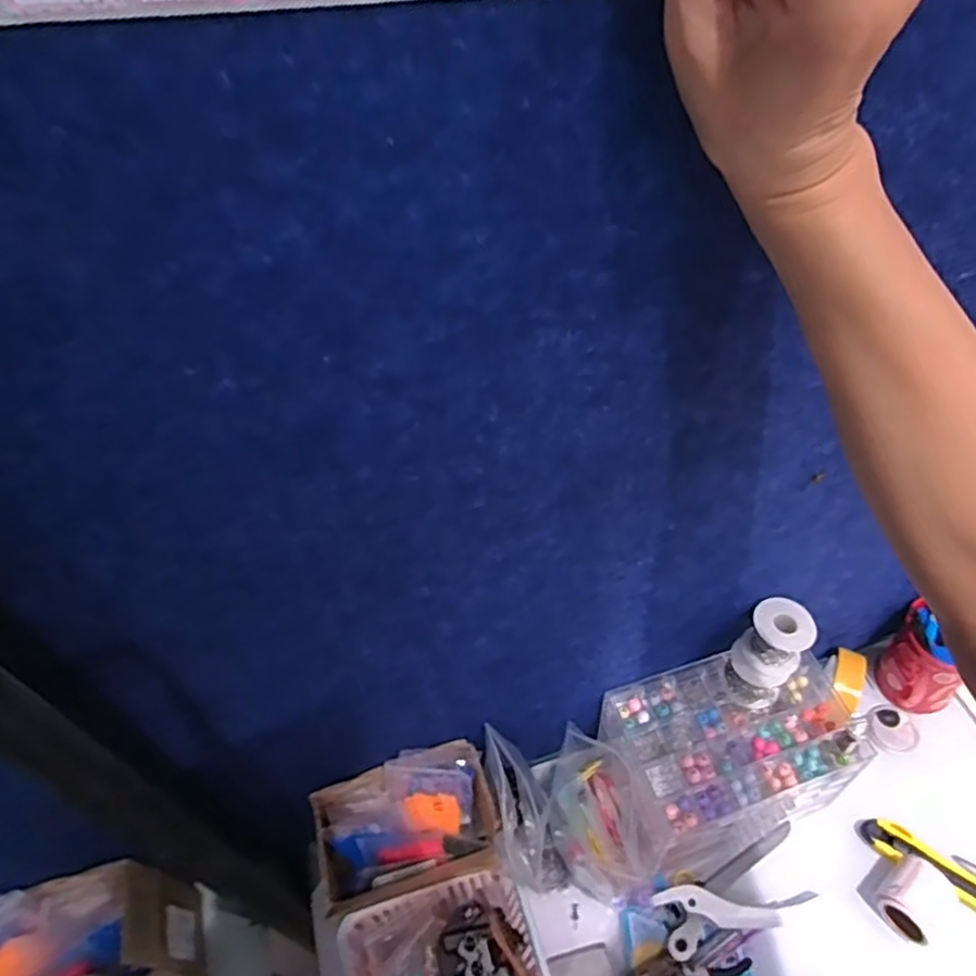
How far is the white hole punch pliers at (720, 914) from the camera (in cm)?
67.5
